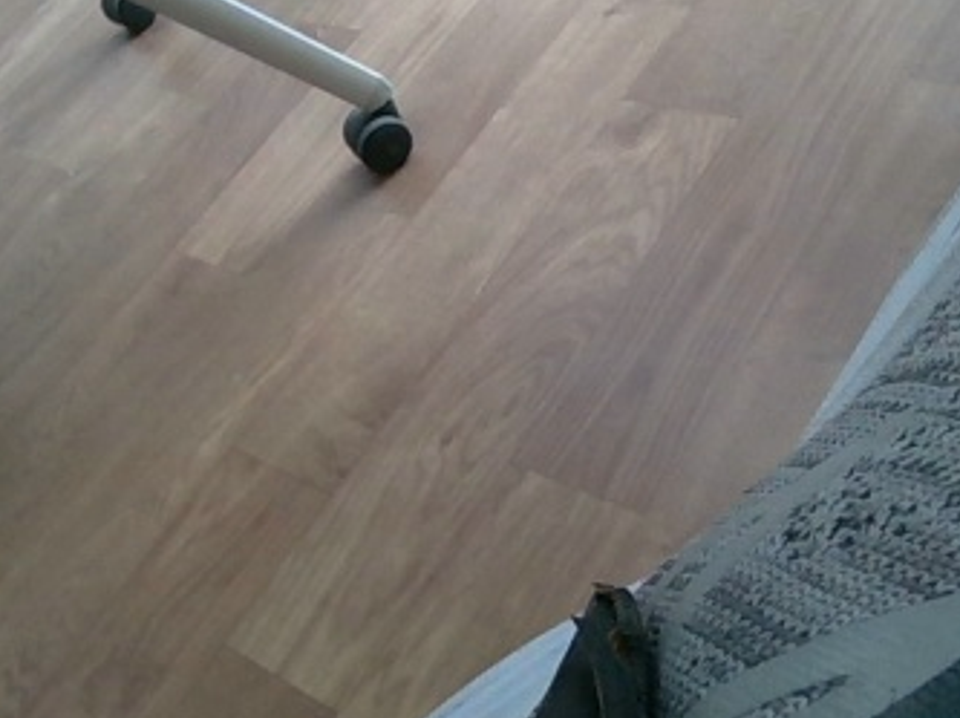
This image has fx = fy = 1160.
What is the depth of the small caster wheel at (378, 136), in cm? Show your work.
Physical size ≈ 5.8 cm
Edge pixels: (361, 110), (399, 167)
Size in pixels = √((399 − 361)² + (167 − 110)²) = 69 px
Depth = focal length × physical size / size in pixels = 1160 × 5.8 / 69 = 97.5 cm
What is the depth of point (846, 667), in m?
0.080
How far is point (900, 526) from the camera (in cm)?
9.4
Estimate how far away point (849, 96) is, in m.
0.867
